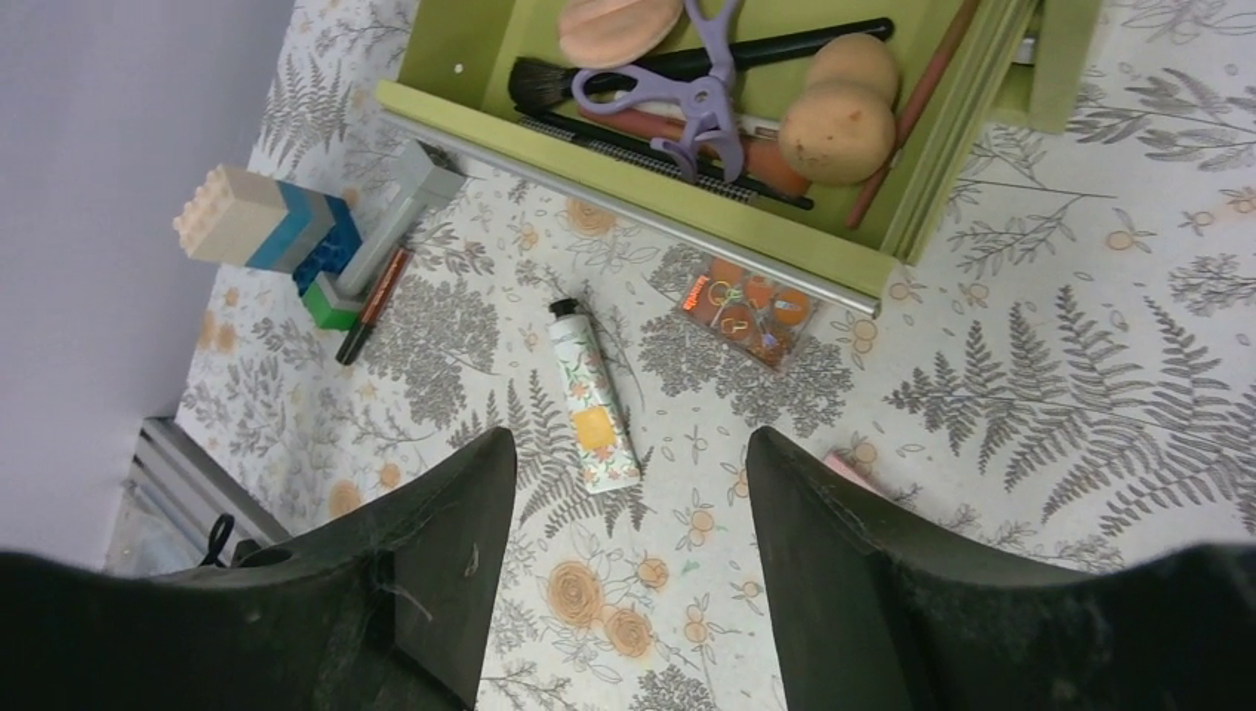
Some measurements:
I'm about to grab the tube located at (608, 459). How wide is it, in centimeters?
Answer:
2.9 cm
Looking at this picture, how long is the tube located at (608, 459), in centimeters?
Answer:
11.5 cm.
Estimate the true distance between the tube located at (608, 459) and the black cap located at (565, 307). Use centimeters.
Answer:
They're about 9.3 cm apart.
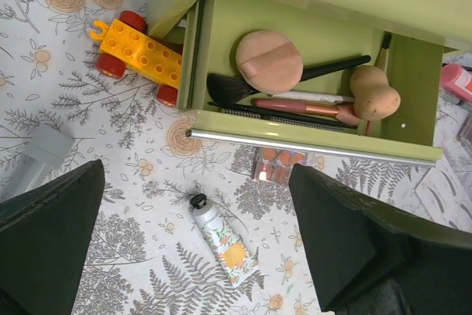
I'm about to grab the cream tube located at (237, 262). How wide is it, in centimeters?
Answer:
2.9 cm
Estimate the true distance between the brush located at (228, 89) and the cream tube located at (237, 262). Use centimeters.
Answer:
They're about 19.9 cm apart.
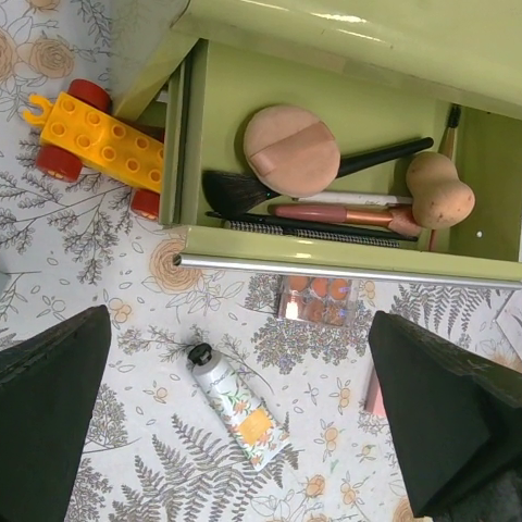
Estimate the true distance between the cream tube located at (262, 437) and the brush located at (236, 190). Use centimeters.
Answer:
They're about 20.2 cm apart.
